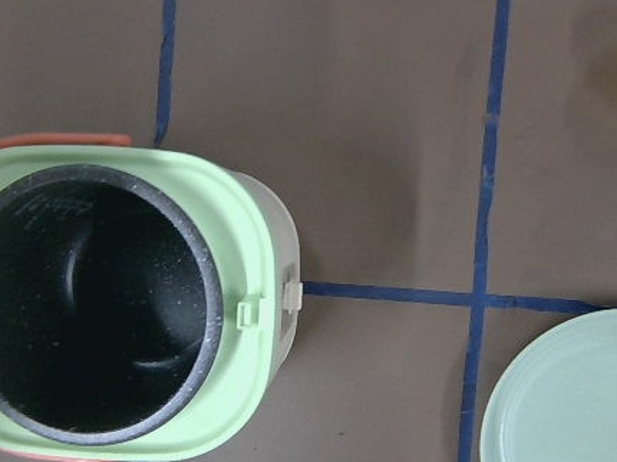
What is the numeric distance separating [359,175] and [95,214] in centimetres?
18.7

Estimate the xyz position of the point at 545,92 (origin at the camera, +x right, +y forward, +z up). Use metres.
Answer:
(0.172, 0.474, 0.100)

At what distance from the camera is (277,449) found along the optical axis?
0.51 meters

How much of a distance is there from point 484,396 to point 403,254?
12.3 centimetres

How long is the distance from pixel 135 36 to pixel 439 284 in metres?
0.29

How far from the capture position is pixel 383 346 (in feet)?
1.63

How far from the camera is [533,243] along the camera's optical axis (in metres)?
0.48

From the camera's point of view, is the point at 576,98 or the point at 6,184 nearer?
the point at 6,184

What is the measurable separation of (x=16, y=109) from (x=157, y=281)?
193 millimetres

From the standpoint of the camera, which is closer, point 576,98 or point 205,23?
point 576,98

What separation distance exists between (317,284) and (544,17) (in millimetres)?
255

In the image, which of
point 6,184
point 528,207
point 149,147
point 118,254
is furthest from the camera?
point 149,147

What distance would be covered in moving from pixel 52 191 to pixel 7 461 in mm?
290

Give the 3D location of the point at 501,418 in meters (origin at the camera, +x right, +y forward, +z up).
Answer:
(0.141, 0.472, -0.137)

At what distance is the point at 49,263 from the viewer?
424 millimetres

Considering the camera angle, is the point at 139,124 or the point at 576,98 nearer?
the point at 576,98

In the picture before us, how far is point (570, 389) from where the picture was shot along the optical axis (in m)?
0.47

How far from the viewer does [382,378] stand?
1.636 feet

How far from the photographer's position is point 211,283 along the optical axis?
33.6cm

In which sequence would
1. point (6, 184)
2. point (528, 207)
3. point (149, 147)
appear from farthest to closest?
point (149, 147)
point (528, 207)
point (6, 184)

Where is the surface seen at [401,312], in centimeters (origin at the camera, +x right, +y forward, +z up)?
(7.0, 49.5, -6.1)

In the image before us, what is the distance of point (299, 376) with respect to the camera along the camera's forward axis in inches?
19.97

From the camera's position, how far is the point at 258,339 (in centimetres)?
35.0
